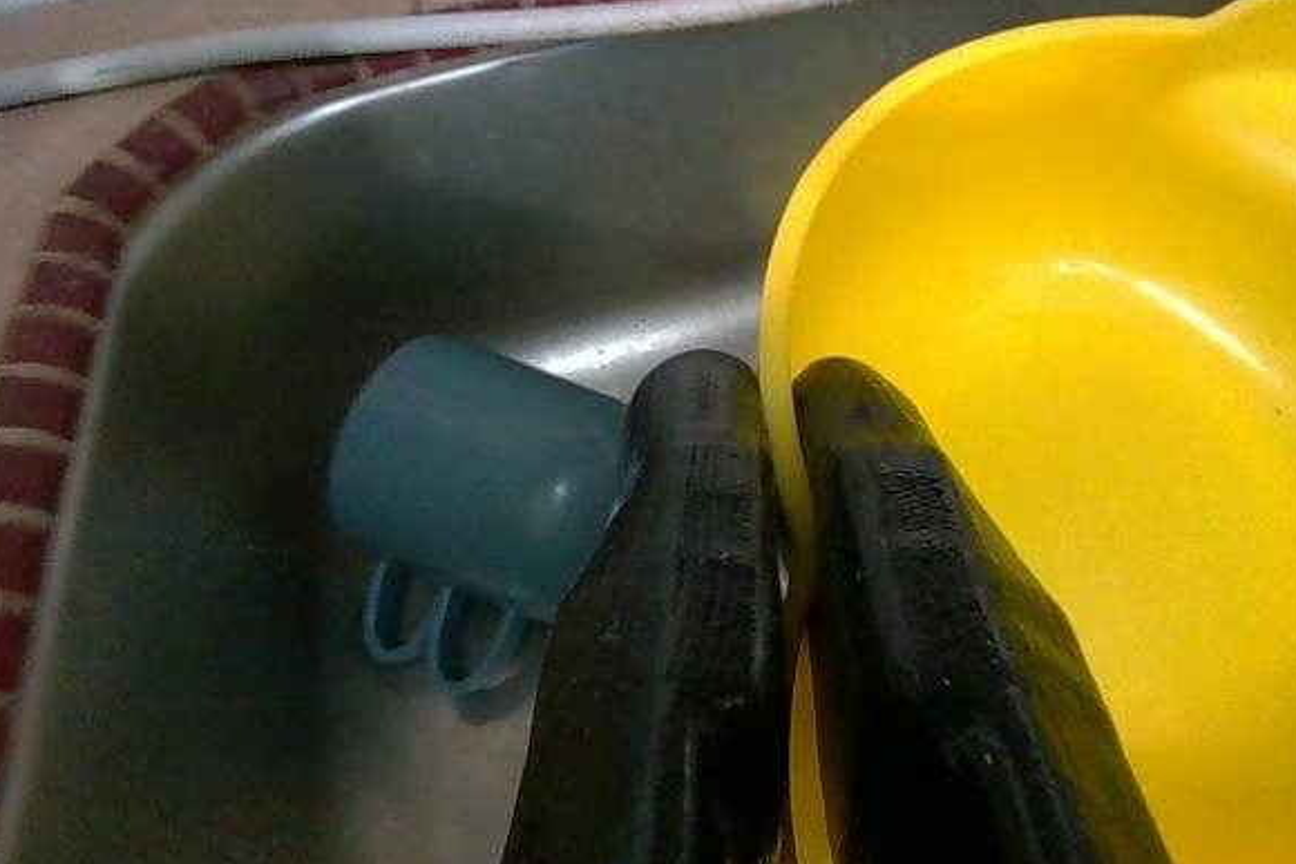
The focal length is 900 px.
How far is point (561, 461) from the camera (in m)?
0.28
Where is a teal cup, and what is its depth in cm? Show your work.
Pixel: (474, 472)
Edge pixels: (400, 661), (525, 365)
Size in pixels = √((525 − 400)² + (661 − 365)²) = 321 px
Real size ≈ 10.6 cm
Distance from the camera = focal length × real size ÷ size in pixels = 900 × 10.6 ÷ 321 = 29.7 cm
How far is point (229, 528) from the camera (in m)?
0.25
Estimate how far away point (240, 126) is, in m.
0.27
